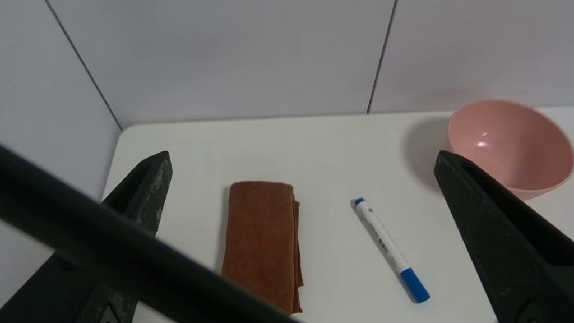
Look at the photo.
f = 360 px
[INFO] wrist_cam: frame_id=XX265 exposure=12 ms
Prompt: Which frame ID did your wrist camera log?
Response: XX265

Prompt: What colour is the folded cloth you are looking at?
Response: The folded cloth is brown.

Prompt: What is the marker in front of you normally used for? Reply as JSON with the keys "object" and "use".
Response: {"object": "marker", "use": "writing or drawing"}

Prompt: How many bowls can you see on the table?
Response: One bowl

Prompt: Can you measure the bowl at (510,145) to pixel (272,96)? Don't use digits.
Response: Thirty-five centimetres

